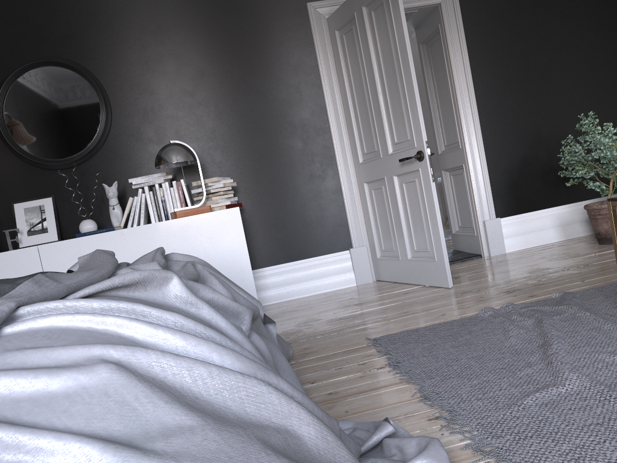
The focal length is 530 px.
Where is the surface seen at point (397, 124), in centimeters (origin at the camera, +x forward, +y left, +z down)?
(410, -69, -90)

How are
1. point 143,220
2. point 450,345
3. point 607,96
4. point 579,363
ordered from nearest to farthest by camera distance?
point 579,363
point 450,345
point 143,220
point 607,96

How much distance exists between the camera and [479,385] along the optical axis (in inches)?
79.4

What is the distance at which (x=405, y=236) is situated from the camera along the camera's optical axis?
14.1 feet

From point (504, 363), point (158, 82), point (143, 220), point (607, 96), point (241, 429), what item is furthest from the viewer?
point (607, 96)

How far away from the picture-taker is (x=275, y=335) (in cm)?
246

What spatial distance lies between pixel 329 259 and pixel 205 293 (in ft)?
10.0

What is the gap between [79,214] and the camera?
165 inches

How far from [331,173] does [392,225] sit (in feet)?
2.49

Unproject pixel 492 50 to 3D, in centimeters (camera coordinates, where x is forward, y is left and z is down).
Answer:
(495, -171, -178)

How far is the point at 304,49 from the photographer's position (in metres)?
4.71

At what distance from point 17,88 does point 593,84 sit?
5.16m

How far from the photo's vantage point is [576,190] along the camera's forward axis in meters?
5.12

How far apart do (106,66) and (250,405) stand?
4.20 metres

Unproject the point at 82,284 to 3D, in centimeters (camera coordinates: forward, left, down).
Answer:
(151, 64, 12)

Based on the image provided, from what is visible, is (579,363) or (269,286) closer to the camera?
(579,363)

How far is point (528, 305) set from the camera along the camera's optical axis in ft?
9.86

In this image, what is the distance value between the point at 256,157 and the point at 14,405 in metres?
3.98

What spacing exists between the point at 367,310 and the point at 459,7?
3.01 meters

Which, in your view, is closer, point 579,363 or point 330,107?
point 579,363

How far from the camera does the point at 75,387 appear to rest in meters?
0.86

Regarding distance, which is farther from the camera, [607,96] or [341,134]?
[607,96]

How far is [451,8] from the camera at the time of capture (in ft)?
16.0
